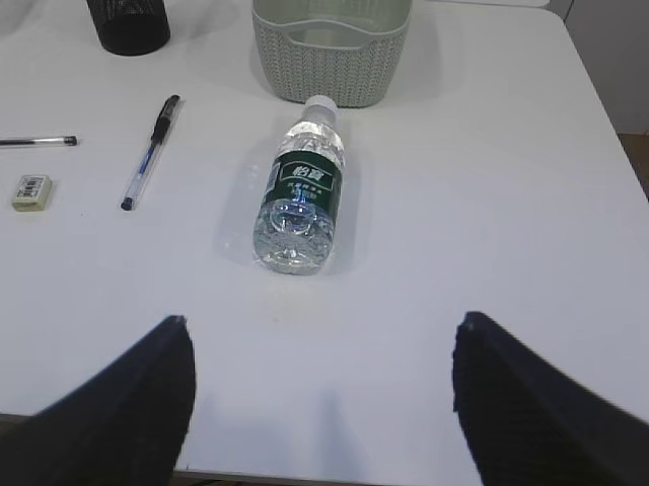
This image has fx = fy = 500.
(1) how much do we shift the wrist sideways to center the fingers on the eraser at (31, 191)
A. 9 inches right
B. 9 inches left
Solution: B
(2) If we only count the gripper's forward direction, how far is the eraser at (31, 191) from the fingertips?
A. 8 inches
B. 12 inches
Solution: B
